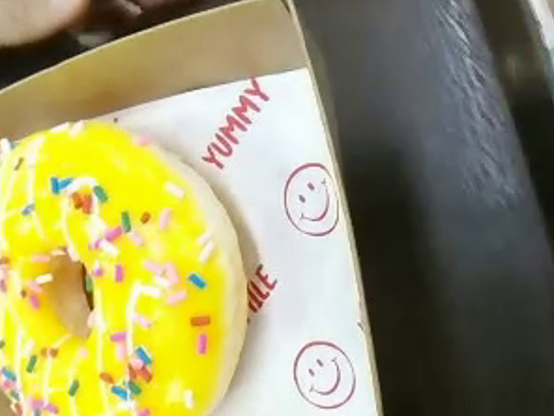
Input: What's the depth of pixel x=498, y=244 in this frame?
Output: 8.7 inches
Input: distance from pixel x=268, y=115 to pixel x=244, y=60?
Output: 0.6 inches
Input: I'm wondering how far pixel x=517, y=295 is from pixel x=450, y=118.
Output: 2.6 inches
